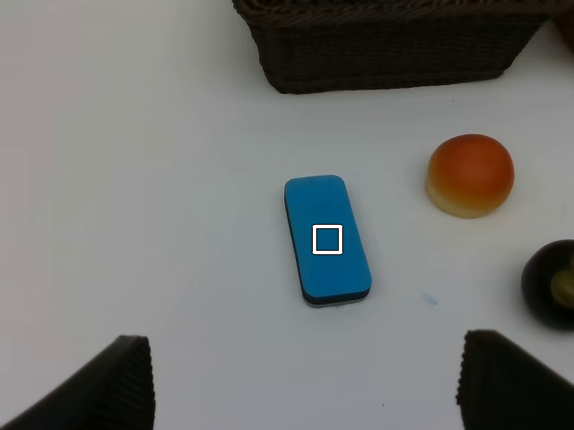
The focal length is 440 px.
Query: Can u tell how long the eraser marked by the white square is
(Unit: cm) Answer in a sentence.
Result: The estimated length of the eraser marked by the white square is 9 centimeters.
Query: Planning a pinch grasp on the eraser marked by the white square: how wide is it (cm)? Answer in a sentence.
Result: For the eraser marked by the white square, the width is 5 centimeters.
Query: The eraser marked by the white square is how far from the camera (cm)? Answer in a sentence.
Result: The estimated depth of the eraser marked by the white square from the camera is 31 centimeters.
